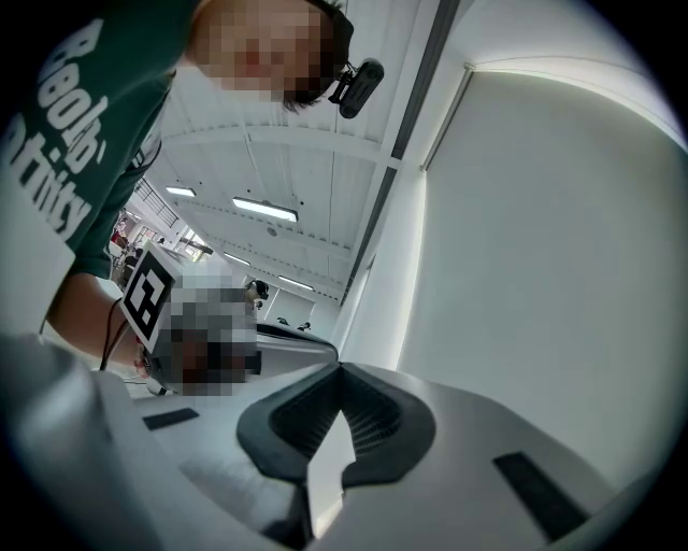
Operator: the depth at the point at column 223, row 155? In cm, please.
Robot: about 168.2 centimeters
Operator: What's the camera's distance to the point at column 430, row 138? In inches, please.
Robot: about 32.7 inches
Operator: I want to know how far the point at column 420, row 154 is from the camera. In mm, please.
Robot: about 967 millimeters
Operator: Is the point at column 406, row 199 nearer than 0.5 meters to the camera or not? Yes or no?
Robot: no
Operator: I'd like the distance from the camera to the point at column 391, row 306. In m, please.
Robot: about 0.624 meters
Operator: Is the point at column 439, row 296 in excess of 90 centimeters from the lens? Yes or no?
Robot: no
